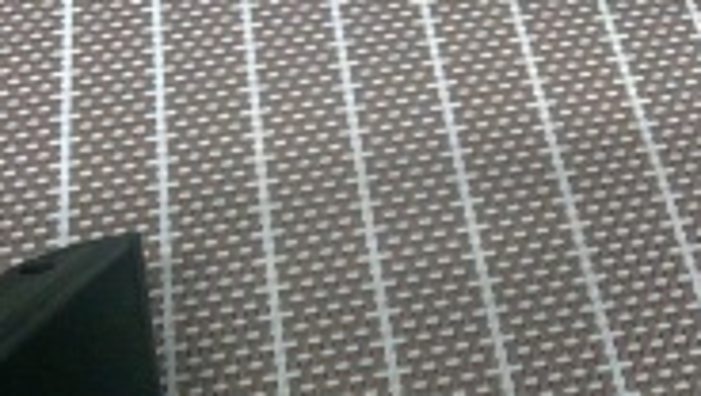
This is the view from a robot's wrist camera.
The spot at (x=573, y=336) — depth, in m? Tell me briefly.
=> Measured from the camera, the spot at (x=573, y=336) is 0.096 m away.
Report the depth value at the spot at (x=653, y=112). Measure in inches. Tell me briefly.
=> From the viewpoint of this photo, the spot at (x=653, y=112) is 4.3 in away.
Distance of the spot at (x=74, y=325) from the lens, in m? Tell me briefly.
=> Relative to the camera, the spot at (x=74, y=325) sits at a depth of 0.078 m.
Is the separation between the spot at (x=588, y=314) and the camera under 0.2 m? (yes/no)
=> Yes
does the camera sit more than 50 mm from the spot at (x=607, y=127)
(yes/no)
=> Yes
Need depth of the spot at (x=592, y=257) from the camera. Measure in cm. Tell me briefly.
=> From the viewpoint of this photo, the spot at (x=592, y=257) is 10.0 cm away.
